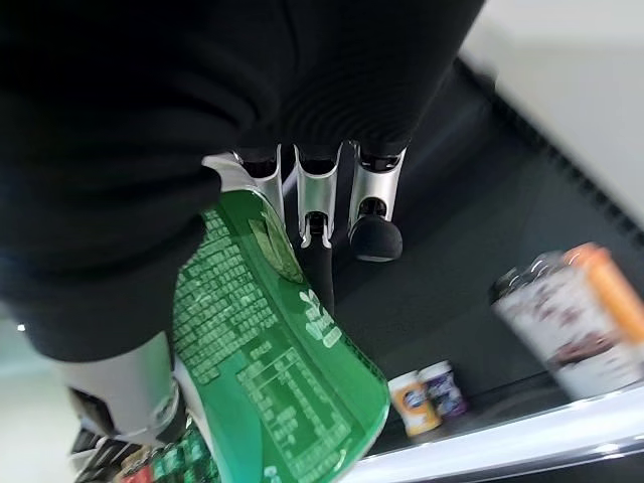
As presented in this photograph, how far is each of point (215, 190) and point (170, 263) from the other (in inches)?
0.66

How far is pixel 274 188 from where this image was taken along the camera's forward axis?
0.148 m

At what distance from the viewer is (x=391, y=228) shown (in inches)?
5.48

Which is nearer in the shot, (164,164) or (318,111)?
(164,164)

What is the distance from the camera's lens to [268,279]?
9.9 cm

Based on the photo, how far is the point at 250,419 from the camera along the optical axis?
8.5cm

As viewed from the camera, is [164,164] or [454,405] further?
[454,405]

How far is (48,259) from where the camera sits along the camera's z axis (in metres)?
0.051

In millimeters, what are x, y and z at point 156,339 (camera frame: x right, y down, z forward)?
(-32, 18, 69)

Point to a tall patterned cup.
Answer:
[574,327]

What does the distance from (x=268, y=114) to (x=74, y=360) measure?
2.52 inches

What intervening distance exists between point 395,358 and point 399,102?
69.9 centimetres

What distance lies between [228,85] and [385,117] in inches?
1.79

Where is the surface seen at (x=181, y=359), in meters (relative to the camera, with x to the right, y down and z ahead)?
(-0.035, 0.028, 0.089)

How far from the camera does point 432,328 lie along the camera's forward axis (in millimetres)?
646

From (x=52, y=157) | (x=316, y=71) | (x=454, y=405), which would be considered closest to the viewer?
(x=52, y=157)

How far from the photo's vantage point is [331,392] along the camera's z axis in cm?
9.0

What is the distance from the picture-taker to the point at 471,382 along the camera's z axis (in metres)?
0.573
